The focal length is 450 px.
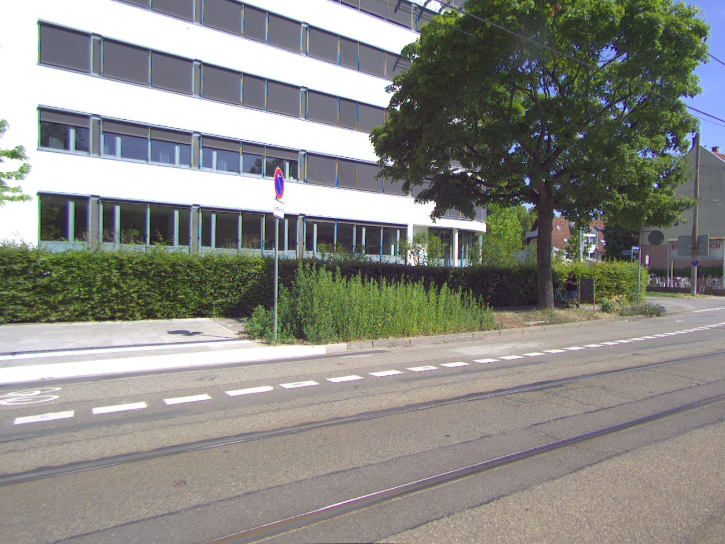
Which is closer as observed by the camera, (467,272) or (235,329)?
(235,329)

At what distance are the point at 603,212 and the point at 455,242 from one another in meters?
10.5

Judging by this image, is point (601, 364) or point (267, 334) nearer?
point (601, 364)

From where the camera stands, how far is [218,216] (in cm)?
2526

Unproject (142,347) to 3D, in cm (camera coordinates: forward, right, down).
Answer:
(747, -372, 122)

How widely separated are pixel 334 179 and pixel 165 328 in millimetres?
15444

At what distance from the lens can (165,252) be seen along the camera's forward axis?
38.8 ft

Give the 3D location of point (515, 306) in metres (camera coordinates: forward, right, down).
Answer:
(16.85, 5.75, 1.25)

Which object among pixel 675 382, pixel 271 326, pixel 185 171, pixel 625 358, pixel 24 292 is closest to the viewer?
pixel 675 382

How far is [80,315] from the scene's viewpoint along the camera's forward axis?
1092cm

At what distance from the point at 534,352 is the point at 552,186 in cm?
1025

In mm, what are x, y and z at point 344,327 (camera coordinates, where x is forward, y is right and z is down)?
(9543, -393, 1136)

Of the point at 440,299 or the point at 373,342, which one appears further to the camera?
the point at 440,299

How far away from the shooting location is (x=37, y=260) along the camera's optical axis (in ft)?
34.0

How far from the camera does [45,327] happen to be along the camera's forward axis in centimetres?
919

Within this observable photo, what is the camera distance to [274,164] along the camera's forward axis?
8.75 meters

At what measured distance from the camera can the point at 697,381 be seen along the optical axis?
20.3 ft

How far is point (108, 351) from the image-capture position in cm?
707

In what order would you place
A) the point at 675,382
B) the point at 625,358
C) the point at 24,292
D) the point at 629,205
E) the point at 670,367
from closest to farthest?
the point at 675,382 → the point at 670,367 → the point at 625,358 → the point at 24,292 → the point at 629,205

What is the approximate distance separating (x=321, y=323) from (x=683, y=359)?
6.56 metres

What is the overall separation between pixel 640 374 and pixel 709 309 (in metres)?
16.2

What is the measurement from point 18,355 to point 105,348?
3.73 ft

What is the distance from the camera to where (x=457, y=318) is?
37.4 feet
